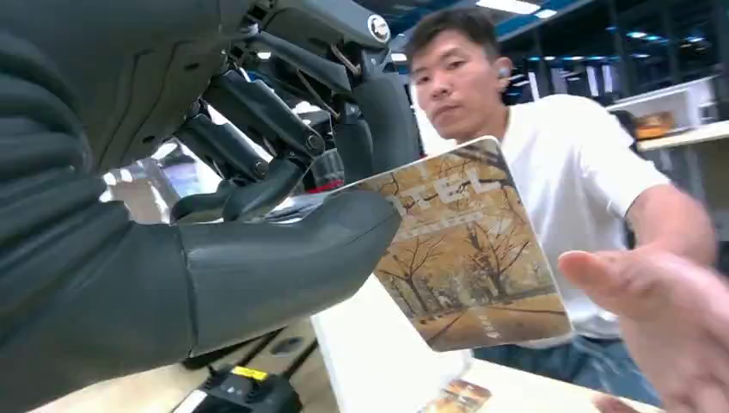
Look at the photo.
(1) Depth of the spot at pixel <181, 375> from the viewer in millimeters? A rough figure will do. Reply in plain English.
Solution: The spot at pixel <181, 375> has a depth from the camera of 620 millimetres.
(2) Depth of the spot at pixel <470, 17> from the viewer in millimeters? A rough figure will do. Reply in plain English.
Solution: The spot at pixel <470, 17> has a depth from the camera of 571 millimetres.
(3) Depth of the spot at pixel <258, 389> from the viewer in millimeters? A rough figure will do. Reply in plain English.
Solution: The spot at pixel <258, 389> has a depth from the camera of 433 millimetres.
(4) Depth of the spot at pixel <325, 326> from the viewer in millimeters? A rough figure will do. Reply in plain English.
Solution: The spot at pixel <325, 326> has a depth from the camera of 326 millimetres.
